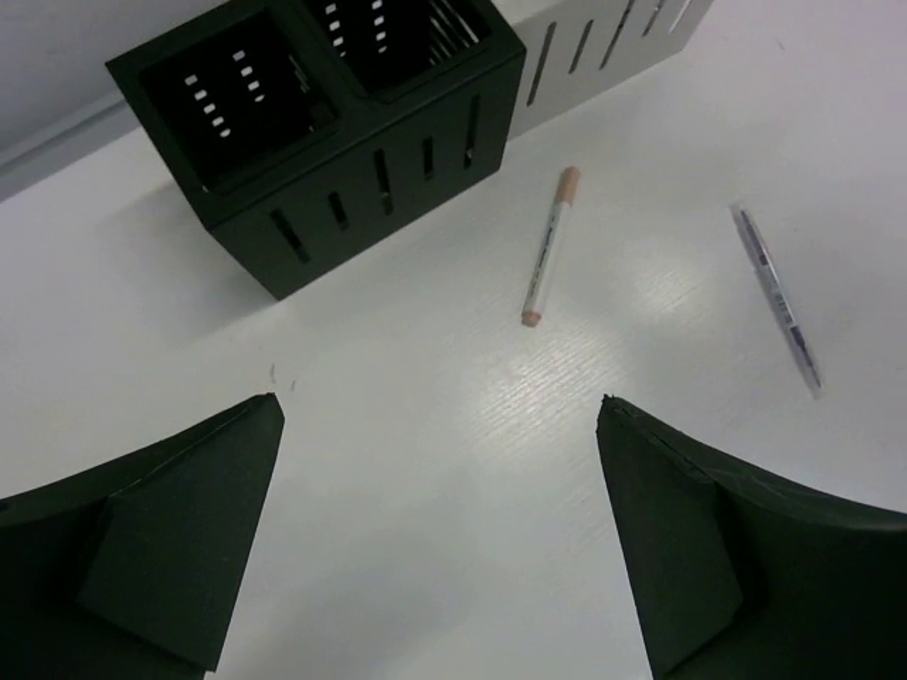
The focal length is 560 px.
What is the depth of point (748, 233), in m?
0.411
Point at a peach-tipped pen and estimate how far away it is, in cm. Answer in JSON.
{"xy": [550, 245], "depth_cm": 39.5}
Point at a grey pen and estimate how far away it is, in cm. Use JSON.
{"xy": [777, 296], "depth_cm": 40.0}
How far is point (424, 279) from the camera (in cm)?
39.5
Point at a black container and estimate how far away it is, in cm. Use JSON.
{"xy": [326, 128], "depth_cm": 27.4}
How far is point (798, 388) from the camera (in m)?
0.388
